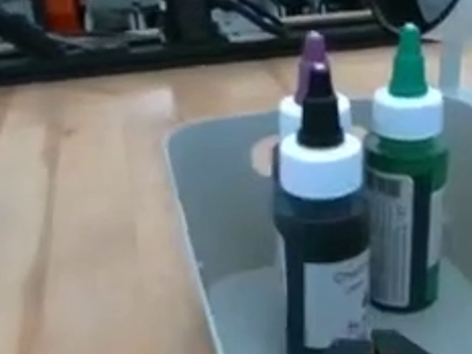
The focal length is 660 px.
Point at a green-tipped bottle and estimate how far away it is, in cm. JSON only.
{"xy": [405, 139], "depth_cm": 25.2}
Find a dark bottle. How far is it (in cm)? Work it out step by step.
Pixel: (324, 226)
Edges: (276, 225), (368, 219)
Size in the image = √((368 − 276)² + (225 − 219)²) = 92 px
Real size ≈ 3.1 cm
Depth = focal length × real size ÷ size in the image = 660 × 3.1 ÷ 92 = 22.2 cm
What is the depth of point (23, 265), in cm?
34.4
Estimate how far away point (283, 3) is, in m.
2.195
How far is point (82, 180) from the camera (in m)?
0.436
